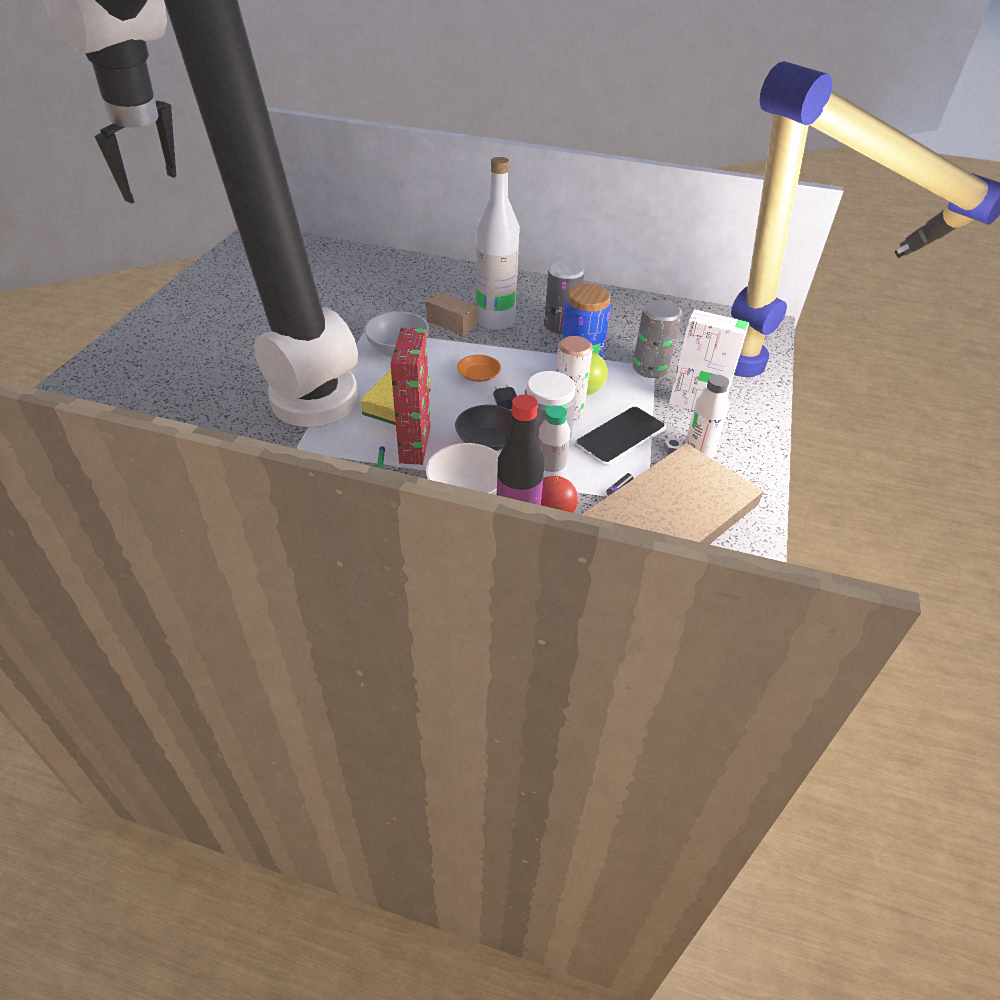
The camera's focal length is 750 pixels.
[request] Tell me the distance from the camera to the plug seen at 504,396. Report lengths in meters. Number only.
[reply] 1.24
[request] Which lies at a shorter distance from the camera: the spot at pixel 145,103 or the spot at pixel 569,283?
[reply] spot at pixel 145,103
[request] Hey, which is nearer the camera, the box seen at 706,355 or the spot at pixel 270,174?
[reply] spot at pixel 270,174
